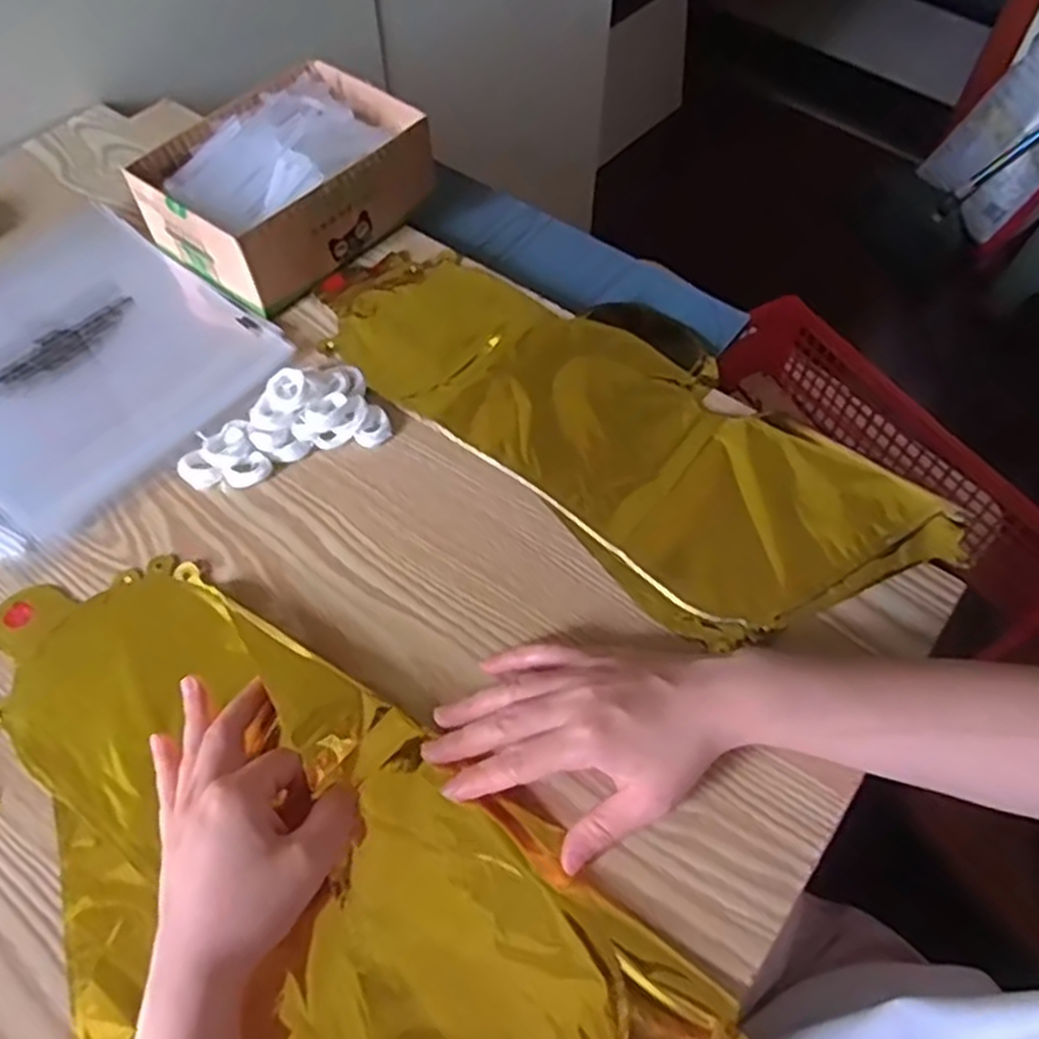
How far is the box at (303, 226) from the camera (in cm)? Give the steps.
Edges: (173, 258), (415, 108)
Actual size ≈ 20.8 cm
Size in pixels = √((415 - 173)² + (258 - 108)²) = 285 px
Focal length ≈ 810 px
Distance = focal length × actual size / size in pixels = 810 × 20.8 / 285 = 59.1 cm
